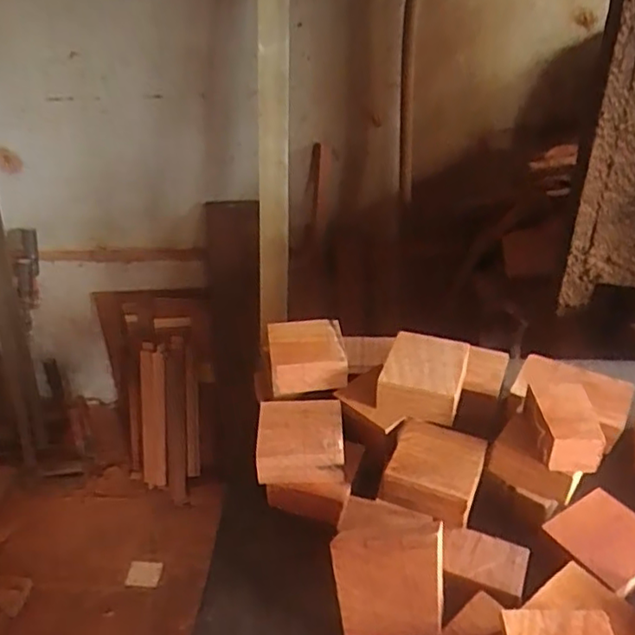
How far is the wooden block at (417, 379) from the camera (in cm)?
45.3
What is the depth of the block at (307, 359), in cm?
47.7
